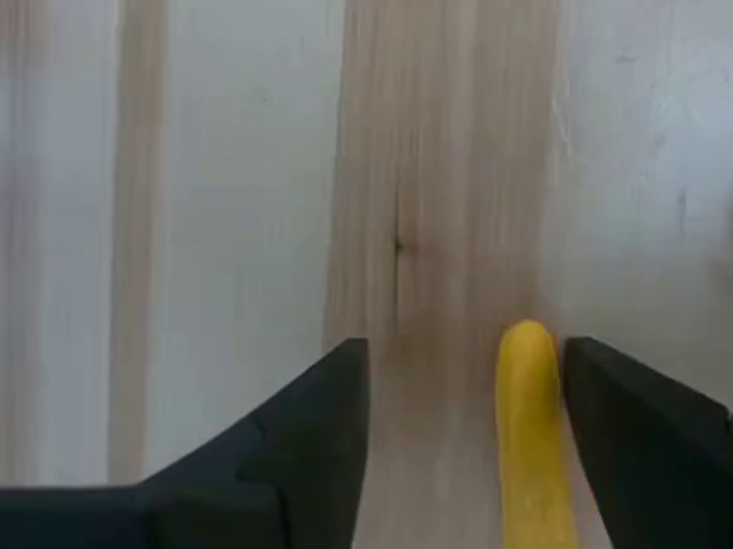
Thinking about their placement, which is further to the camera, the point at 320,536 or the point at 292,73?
the point at 292,73

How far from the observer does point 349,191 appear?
10.9 cm

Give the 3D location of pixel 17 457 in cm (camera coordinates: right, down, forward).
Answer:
(-7.2, 3.8, 13.2)

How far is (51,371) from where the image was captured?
12.7 centimetres

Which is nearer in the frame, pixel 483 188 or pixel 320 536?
pixel 320 536

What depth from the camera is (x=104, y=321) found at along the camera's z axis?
0.123m

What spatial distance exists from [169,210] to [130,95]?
2.2 centimetres

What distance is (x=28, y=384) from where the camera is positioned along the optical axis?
0.128 meters

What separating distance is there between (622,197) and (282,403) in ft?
0.215

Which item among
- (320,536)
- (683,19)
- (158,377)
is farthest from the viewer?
(158,377)

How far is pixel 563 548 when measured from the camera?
10.4 centimetres

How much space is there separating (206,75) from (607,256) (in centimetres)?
7.9

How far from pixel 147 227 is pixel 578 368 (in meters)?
0.083

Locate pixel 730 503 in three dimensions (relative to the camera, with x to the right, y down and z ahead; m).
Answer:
(0.036, 0.023, 0.058)

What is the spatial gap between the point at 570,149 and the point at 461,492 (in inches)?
2.58

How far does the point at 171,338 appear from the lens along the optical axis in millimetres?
121

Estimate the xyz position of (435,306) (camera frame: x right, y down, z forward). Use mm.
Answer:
(13, 6, 109)

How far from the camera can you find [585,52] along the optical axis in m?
0.098

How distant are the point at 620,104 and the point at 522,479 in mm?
66

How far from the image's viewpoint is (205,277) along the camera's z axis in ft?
0.385

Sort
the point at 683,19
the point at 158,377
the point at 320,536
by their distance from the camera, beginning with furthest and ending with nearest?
1. the point at 158,377
2. the point at 683,19
3. the point at 320,536

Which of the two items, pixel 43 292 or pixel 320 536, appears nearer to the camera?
pixel 320 536

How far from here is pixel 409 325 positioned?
4.36 inches
